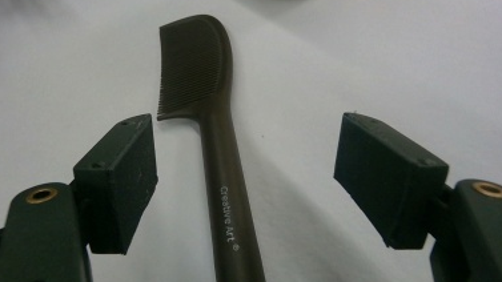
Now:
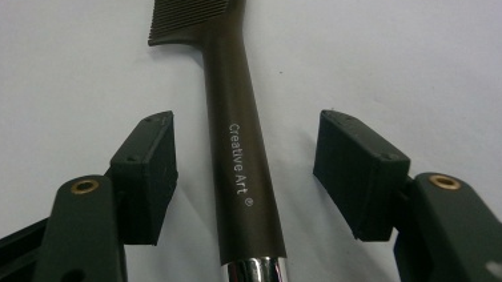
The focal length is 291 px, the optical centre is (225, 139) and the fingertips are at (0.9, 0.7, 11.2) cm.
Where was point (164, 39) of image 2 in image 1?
[169, 114]
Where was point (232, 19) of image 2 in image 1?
[221, 97]
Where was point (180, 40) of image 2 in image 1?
[182, 115]
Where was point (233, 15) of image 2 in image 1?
[222, 93]
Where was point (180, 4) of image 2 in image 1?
[181, 85]
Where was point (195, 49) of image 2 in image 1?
[193, 122]
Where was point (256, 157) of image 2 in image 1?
[242, 212]
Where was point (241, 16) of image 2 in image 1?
[229, 93]
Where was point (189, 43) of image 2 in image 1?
[189, 117]
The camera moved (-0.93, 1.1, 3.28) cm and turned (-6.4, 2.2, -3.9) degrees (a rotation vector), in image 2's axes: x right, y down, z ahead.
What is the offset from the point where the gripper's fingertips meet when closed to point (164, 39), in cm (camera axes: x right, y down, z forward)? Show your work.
In image 1: (169, 114)
Lens distortion: small
Corrected for the turn = (169, 114) rotated by (6.4, -2.2, 3.9) degrees = (159, 76)
Parallax in y = 76 − 39 = 37 px
Pixels from centre = 76 − 139 = -63 px
Depth = (focal length × move down − pixels from centre × move ahead) / parallax = (291 × 1.1 − (-63) × 3.28) / 37 = (320.1 − (-206.64)) / 37 = 526.74 / 37 = 14.2 cm
Right of the camera = (x − centre x) × depth / focal length = (164 − 225) × 14.2 / 291 = -3.0 cm
Down from the camera = (y − centre y) × depth / focal length = (39 − 139) × 14.2 / 291 = -4.9 cm
From the fingertips = (right, down, depth) − fingertips = (-3.0, -4.9, 14.2) − (0.9, 0.7, 11.2) = (-3.9, -5.6, 3.0) cm
Would closing now pinch that exact spot? no
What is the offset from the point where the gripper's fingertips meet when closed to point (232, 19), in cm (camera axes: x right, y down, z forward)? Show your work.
In image 1: (221, 97)
Lens distortion: small
Corrected for the turn = (221, 97) rotated by (6.4, -2.2, 3.9) degrees = (214, 63)
Parallax in y = 63 − 19 = 44 px
Pixels from centre = 63 − 139 = -76 px
Depth = (focal length × move down − pixels from centre × move ahead) / parallax = (291 × 1.1 − (-76) × 3.28) / 44 = (320.1 − (-249.28)) / 44 = 569.38 / 44 = 12.9 cm
Right of the camera = (x − centre x) × depth / focal length = (232 − 225) × 12.9 / 291 = 0.3 cm
Down from the camera = (y − centre y) × depth / focal length = (19 − 139) × 12.9 / 291 = -5.3 cm
From the fingertips = (right, down, depth) − fingertips = (0.3, -5.3, 12.9) − (0.9, 0.7, 11.2) = (-0.6, -6.0, 1.7) cm
Would closing now pinch that exact spot? no
